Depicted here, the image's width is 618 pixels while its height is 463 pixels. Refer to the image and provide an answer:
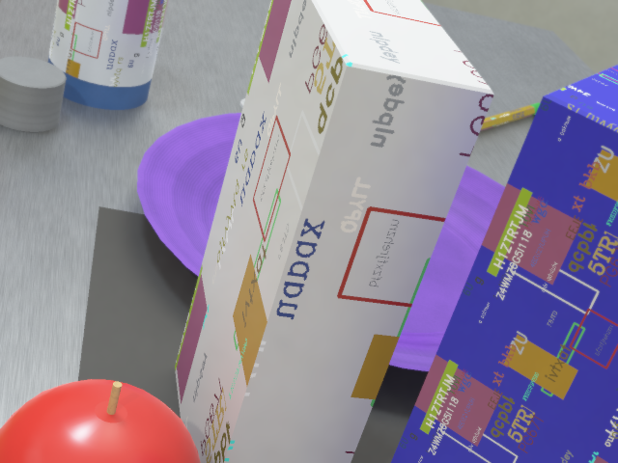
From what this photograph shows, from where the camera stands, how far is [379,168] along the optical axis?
269mm

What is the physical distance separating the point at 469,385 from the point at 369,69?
0.282 feet

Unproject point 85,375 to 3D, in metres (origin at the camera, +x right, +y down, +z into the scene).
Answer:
(-0.086, 0.055, 0.395)

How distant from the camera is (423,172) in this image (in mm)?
273

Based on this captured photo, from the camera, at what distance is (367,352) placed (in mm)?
302

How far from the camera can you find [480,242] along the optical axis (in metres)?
0.569

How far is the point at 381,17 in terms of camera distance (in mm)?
293

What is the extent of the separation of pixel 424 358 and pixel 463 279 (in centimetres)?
10.5

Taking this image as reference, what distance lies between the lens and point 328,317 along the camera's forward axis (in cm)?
29.3

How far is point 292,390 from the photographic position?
1.000ft

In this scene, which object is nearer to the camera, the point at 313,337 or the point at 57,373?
the point at 313,337

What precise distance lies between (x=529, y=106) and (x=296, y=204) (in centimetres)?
54.9

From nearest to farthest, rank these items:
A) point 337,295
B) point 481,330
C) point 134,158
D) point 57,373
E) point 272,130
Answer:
point 481,330 → point 337,295 → point 272,130 → point 57,373 → point 134,158

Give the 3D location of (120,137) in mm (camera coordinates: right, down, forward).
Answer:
(-106, -53, 576)

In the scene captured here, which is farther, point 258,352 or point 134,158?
point 134,158

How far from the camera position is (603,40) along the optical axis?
3.225 metres

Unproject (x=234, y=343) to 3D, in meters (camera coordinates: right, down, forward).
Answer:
(-0.023, 0.035, 0.323)

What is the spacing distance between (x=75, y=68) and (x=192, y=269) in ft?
0.670

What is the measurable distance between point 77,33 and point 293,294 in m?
0.345

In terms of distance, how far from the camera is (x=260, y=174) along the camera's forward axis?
12.64 inches

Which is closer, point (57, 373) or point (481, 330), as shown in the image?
point (481, 330)

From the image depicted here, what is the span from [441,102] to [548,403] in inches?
3.17

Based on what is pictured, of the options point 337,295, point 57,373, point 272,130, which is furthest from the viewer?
point 57,373
